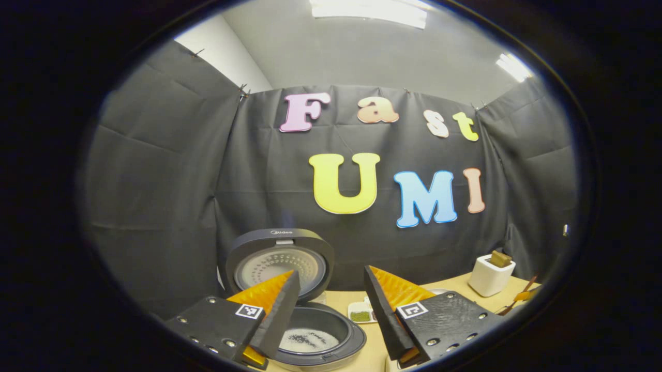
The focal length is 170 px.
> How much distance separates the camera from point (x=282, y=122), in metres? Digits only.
0.885
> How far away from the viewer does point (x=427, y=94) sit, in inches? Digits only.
37.0
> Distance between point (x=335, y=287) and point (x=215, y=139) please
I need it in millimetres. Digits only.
1124
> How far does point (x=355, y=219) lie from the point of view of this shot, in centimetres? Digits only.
74.8
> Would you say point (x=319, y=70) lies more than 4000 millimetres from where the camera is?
No
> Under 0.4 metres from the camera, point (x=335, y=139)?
No
